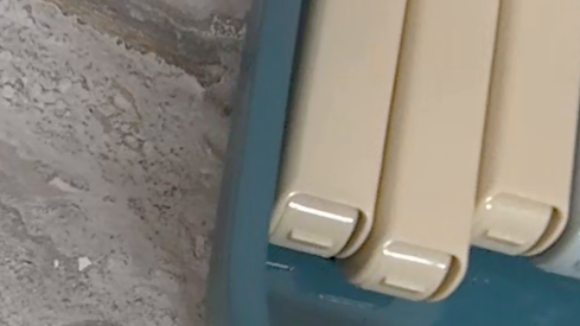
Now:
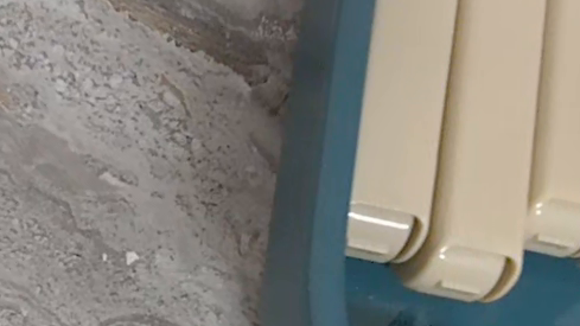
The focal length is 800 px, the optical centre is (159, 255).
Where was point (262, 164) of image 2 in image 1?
[217, 165]
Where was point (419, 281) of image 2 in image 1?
[363, 277]
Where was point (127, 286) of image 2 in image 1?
[80, 292]
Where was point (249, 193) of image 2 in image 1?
[204, 195]
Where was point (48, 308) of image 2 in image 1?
out of view
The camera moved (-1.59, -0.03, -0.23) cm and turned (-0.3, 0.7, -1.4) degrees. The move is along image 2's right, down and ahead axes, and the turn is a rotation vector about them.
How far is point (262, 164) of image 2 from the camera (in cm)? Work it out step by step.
In image 1: (217, 165)
Lens distortion: small, but non-square pixels can throw off triangulation
Estimated depth ~ 23.6 cm
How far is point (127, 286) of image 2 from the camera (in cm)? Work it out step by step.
In image 1: (80, 292)
Lens distortion: small
Corrected for the turn = (80, 292) rotated by (0.3, -0.7, 1.4) degrees = (69, 286)
Shift in x = 69 - 127 = -58 px
Pixels from centre = 69 - 159 = -90 px
Depth = (focal length * move right - pixels from centre * move ahead) / shift = (800 * (-1.59) - (-90) * (-0.23)) / (-58) = (-1272 - 20.7) / (-58) = -1292.7 / (-58) = 22.3 cm
